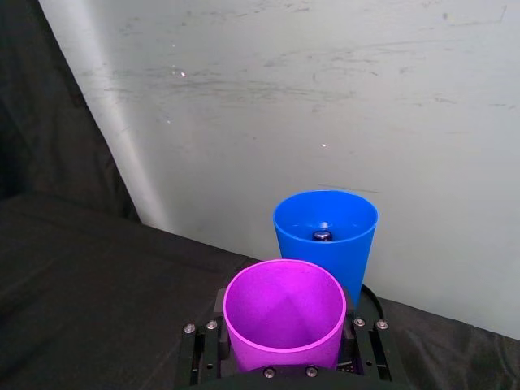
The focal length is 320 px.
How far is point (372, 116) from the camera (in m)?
0.543
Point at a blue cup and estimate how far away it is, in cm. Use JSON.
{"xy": [340, 213], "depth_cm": 23.8}
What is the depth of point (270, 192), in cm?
74.7
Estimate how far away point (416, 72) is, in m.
0.478
